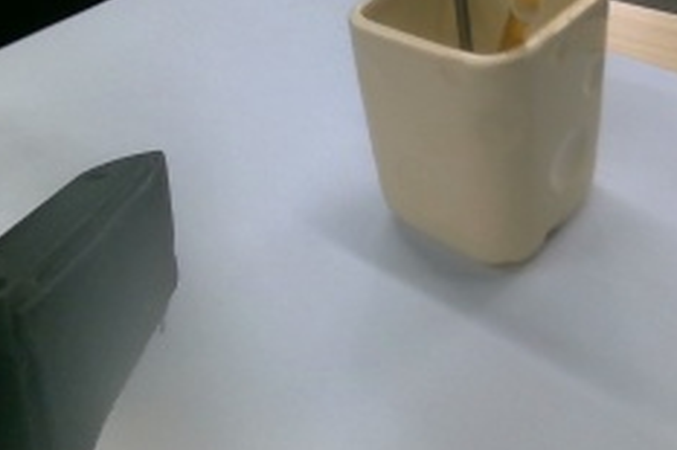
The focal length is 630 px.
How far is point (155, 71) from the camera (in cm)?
46.2
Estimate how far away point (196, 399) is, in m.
0.248
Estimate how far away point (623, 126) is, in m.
0.341
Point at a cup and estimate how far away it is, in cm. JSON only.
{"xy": [483, 117], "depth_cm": 22.1}
